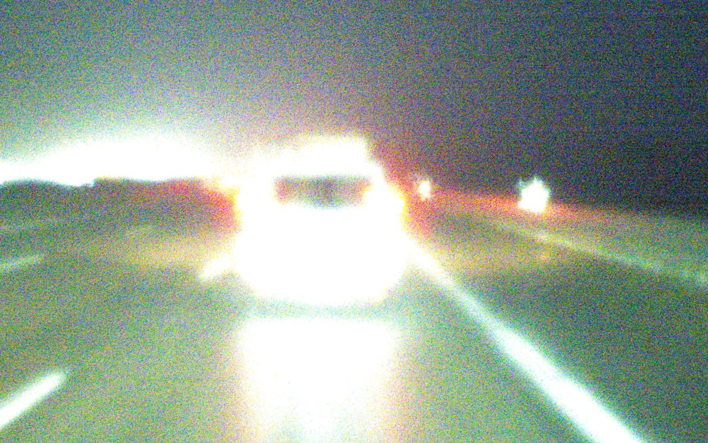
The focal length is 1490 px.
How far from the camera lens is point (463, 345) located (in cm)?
1416

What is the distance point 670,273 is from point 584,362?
11.6 meters

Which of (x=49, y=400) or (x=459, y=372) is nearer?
(x=49, y=400)

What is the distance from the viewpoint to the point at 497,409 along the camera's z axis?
10.3 metres

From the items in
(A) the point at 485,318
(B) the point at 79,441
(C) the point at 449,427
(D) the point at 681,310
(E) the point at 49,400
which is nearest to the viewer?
(B) the point at 79,441

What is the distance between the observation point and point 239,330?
51.1ft

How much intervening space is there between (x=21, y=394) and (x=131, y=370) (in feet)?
4.35

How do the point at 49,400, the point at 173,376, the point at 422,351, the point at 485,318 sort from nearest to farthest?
the point at 49,400
the point at 173,376
the point at 422,351
the point at 485,318

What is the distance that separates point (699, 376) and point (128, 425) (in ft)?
16.9

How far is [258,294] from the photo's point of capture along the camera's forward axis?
15.6m

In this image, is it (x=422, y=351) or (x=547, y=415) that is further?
(x=422, y=351)

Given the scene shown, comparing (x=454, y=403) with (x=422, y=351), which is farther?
(x=422, y=351)

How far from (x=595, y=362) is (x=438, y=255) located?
2.89 meters

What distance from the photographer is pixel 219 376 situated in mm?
11846

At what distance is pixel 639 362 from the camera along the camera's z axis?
512 inches

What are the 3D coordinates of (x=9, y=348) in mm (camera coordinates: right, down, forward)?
(-3142, 1155, 13631)

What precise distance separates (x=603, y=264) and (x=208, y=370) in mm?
17499

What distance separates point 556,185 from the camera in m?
38.4

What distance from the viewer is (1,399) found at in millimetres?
10449

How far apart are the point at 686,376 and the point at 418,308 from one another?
366 centimetres

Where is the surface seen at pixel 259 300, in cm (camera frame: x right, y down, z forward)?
(-99, 82, 1564)

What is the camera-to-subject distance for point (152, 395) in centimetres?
1079

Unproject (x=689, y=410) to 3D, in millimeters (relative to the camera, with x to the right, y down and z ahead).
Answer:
(2368, 1326, 10578)
